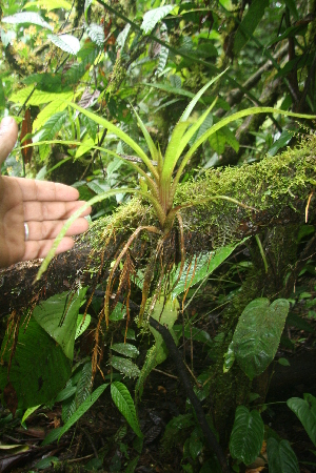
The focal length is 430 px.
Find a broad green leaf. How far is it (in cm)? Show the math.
Position in the image: (259, 334)
Edge pixels: (245, 373), (278, 299)
Size in pixels = √((278 - 245)² + (373 - 299)²) = 81 px
True size ≈ 10.6 cm
Depth = focal length × true size / size in pixels = 430 × 10.6 / 81 = 56.3 cm
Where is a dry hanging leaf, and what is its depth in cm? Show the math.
Position in the image: (23, 135)
Edge pixels: (26, 108), (26, 163)
Size in pixels = 163 - 108 = 55 px
True size ≈ 10.7 cm
Depth = focal length × true size / size in pixels = 430 × 10.7 / 55 = 83.7 cm
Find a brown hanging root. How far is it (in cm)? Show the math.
Position in the image: (118, 262)
Edge pixels: (106, 327), (145, 226)
Size in pixels = √((145 - 106)² + (327 - 226)²) = 108 px
True size ≈ 12.1 cm
Depth = focal length × true size / size in pixels = 430 × 12.1 / 108 = 48.2 cm
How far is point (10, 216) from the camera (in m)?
0.543
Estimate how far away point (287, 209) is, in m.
0.501
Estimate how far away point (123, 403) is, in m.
0.622
